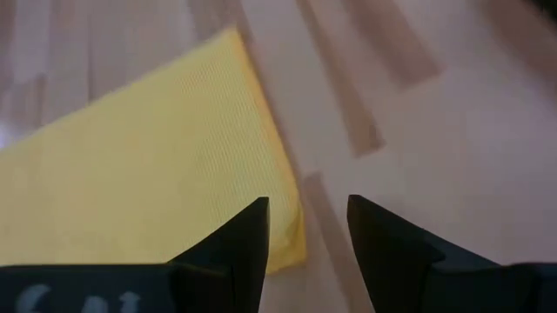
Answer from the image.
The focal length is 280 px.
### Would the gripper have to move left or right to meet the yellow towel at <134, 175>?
Left.

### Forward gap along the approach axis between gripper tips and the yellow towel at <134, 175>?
59 millimeters.

